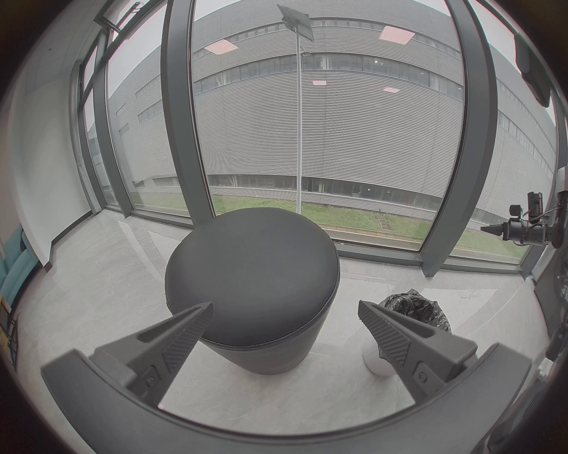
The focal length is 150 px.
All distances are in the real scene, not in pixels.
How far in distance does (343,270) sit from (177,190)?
1.248 m

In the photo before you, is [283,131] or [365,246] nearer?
[283,131]

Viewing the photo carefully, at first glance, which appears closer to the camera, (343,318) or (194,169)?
(343,318)

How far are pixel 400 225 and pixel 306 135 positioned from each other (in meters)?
0.673

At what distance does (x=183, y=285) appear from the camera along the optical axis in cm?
19.4

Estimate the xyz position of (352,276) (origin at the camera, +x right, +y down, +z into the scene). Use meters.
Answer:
(0.343, 0.240, 0.717)

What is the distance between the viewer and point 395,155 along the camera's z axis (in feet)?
1.794

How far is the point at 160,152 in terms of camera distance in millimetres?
854

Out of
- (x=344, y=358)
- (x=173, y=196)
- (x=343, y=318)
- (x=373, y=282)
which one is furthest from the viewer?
(x=173, y=196)

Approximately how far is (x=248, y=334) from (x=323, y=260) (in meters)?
0.147

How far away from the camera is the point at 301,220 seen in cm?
31.5

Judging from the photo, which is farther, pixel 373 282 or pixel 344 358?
pixel 373 282

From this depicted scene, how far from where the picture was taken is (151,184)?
104.8cm

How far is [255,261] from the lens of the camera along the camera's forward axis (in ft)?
0.745

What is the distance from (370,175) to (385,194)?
0.129 meters

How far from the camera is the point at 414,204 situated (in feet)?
2.084

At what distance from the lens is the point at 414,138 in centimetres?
47.5

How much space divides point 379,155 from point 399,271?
2.006 ft

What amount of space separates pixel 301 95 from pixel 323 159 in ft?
0.989

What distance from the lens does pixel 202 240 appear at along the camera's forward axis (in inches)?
10.60

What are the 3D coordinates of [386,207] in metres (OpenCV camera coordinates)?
(0.518, -0.105, 0.695)

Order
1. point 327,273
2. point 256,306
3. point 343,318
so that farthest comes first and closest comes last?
point 343,318 > point 327,273 > point 256,306

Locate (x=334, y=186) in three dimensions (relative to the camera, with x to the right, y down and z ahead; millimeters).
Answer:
(242, -204, 711)
